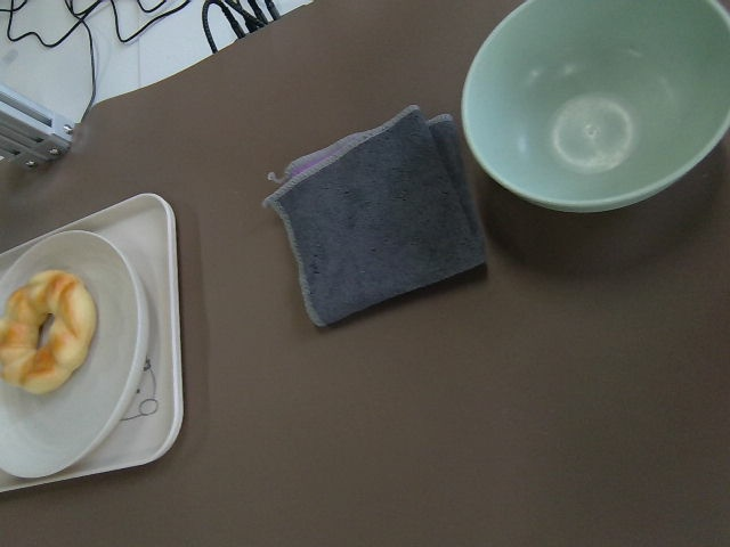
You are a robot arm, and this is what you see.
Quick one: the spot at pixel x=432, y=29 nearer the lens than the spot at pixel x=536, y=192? nope
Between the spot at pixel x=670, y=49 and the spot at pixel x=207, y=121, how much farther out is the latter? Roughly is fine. 0.17 metres
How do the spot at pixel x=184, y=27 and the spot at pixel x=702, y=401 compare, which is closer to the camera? the spot at pixel x=702, y=401
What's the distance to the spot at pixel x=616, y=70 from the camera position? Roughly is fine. 0.31 metres
